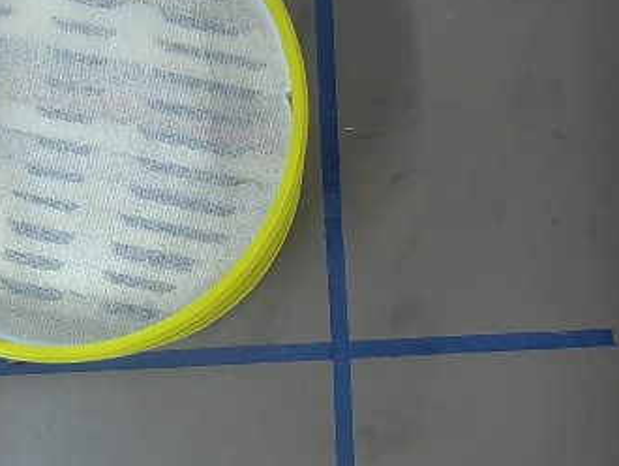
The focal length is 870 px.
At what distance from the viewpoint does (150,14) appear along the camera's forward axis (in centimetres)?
41.1

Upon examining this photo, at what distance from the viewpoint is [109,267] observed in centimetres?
40.6

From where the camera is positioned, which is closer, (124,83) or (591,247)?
(124,83)

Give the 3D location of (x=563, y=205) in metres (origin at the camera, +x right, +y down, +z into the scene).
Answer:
(0.143, -0.015, 0.495)

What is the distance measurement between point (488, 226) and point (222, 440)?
0.636ft

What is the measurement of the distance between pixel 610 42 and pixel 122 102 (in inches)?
10.90

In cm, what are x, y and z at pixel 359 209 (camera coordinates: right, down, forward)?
(2.8, -1.3, 49.4)

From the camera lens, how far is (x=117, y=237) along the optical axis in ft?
1.335

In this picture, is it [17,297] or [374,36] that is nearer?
[17,297]

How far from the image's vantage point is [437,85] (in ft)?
1.638

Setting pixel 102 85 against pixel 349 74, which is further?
pixel 349 74

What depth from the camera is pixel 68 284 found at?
0.406 meters

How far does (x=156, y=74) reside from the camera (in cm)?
41.0

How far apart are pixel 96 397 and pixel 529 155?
0.281 m

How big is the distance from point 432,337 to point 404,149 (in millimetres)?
107

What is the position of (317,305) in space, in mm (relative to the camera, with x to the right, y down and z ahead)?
(5, 41, 491)

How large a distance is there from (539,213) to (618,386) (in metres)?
0.107

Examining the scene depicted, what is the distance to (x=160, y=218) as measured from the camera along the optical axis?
40.7cm

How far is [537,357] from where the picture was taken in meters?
0.490

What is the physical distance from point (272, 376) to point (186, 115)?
16.1 centimetres

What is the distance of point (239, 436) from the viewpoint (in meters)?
0.485
